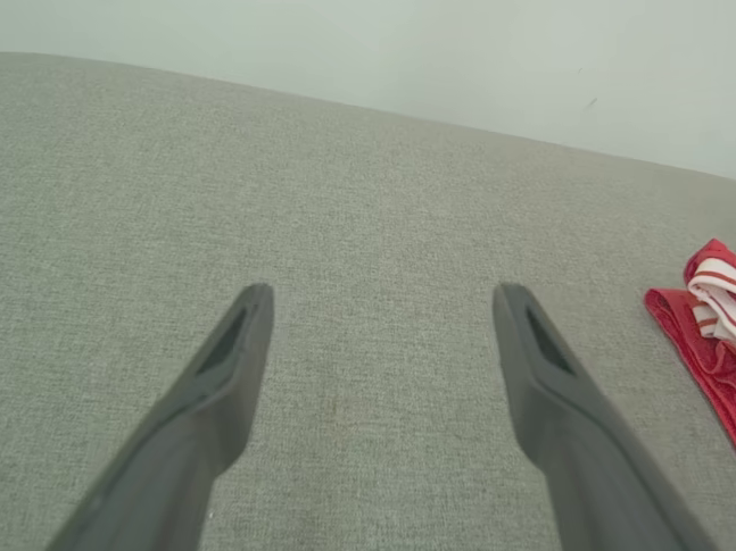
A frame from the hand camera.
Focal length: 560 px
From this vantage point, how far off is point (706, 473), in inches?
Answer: 9.7
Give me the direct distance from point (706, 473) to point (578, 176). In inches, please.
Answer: 10.1
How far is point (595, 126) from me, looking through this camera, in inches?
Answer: 26.9
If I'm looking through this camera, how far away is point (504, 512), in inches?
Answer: 8.5
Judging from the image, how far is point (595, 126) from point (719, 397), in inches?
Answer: 19.4
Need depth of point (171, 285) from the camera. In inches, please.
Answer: 10.1
